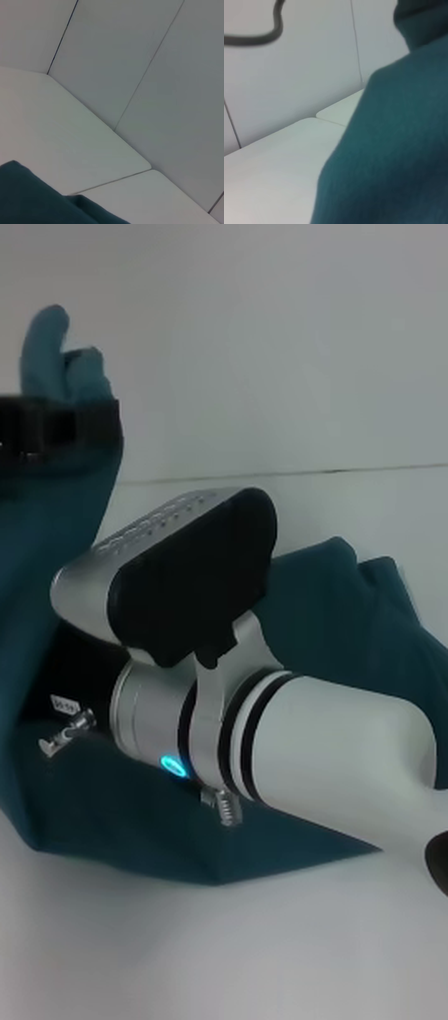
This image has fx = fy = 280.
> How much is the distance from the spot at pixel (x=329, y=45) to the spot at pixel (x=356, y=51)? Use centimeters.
9.7 cm.
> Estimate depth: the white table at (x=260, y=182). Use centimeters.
46.3 cm.
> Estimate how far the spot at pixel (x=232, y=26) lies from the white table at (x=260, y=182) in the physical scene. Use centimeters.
31.5 cm.
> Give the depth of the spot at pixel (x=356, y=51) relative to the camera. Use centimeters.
78.8 cm.
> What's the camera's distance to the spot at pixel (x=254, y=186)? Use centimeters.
45.9 cm.
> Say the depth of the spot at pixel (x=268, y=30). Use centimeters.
61.6 cm.
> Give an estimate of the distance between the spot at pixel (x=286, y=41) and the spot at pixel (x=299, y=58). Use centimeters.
5.0 cm.
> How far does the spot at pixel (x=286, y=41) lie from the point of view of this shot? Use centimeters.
64.8 cm.
